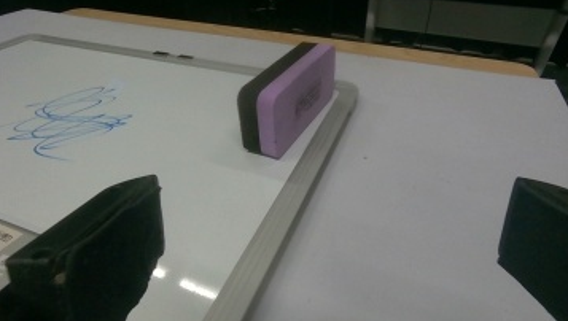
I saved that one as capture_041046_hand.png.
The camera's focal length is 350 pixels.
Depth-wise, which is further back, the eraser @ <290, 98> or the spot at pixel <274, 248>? eraser @ <290, 98>
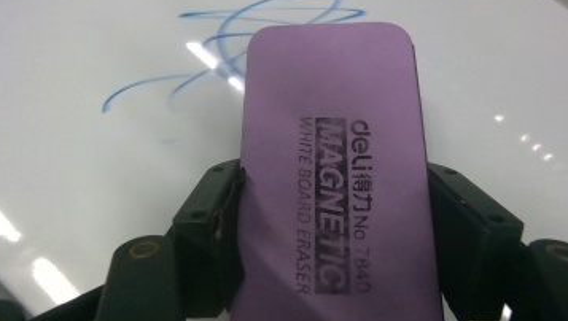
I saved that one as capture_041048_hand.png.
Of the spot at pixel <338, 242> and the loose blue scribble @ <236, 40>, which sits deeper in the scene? loose blue scribble @ <236, 40>
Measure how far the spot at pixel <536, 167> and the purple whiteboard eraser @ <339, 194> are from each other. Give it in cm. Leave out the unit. 10.1
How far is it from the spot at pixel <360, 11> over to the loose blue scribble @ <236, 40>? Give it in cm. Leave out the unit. 5.5
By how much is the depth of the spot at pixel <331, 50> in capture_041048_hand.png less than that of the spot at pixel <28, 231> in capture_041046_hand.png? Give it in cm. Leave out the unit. 11.5
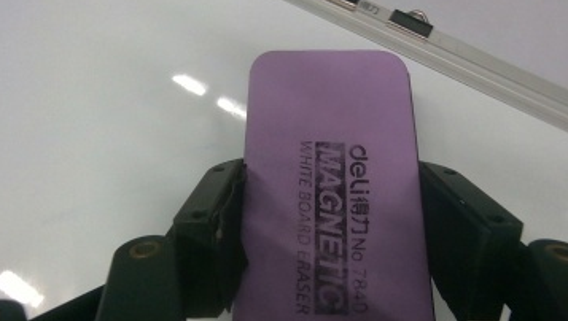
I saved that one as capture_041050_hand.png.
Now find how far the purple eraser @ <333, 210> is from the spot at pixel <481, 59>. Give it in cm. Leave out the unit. 10.8
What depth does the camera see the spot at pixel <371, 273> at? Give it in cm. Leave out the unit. 7.6
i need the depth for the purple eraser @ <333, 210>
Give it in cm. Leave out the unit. 8.1
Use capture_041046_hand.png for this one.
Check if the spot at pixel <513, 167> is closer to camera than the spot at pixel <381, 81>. yes
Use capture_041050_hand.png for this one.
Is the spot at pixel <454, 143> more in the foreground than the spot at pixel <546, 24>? yes
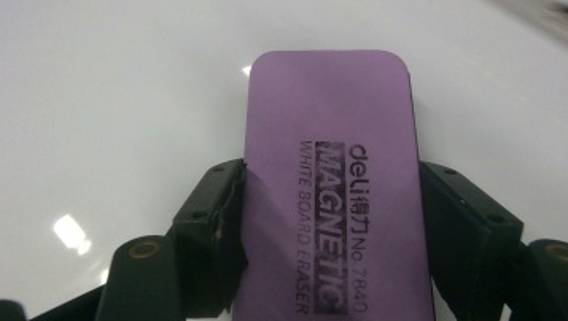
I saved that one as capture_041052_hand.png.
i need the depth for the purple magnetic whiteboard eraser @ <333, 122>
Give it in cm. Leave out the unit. 8.8
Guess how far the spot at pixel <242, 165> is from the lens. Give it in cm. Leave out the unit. 8.8
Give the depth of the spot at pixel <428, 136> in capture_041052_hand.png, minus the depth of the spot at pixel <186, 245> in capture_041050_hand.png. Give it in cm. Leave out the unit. 6.3
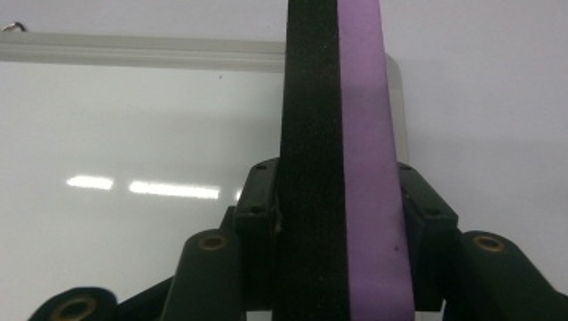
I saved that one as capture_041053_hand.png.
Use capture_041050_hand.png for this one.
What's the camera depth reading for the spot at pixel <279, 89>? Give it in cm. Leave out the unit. 9.3
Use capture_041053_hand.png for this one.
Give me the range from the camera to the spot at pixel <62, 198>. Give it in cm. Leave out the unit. 13.5
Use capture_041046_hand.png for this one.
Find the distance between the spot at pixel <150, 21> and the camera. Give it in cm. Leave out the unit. 61.6
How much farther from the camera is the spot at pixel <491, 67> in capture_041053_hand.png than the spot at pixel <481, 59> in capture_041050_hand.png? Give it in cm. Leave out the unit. 2.8
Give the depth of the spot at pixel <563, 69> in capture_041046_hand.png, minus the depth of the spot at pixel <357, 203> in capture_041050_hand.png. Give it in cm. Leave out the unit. 171.3
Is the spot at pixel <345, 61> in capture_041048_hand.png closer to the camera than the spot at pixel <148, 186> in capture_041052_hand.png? yes
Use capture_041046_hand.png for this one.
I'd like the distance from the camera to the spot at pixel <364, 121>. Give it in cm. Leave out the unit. 30.5
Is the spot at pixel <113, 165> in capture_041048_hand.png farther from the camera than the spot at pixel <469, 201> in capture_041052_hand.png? yes
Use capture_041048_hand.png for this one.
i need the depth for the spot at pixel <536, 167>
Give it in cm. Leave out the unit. 13.2
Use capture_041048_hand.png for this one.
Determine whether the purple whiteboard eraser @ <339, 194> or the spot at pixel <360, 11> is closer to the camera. purple whiteboard eraser @ <339, 194>
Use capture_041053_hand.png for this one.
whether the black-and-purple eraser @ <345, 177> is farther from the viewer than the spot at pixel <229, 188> no
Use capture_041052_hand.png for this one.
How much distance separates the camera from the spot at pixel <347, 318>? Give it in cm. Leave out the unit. 7.3
